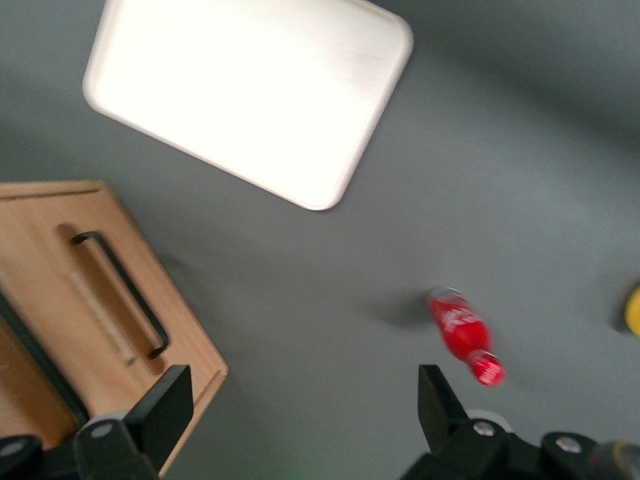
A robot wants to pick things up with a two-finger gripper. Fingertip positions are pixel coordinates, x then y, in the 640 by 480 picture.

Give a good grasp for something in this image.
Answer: [[449, 360], [509, 348]]

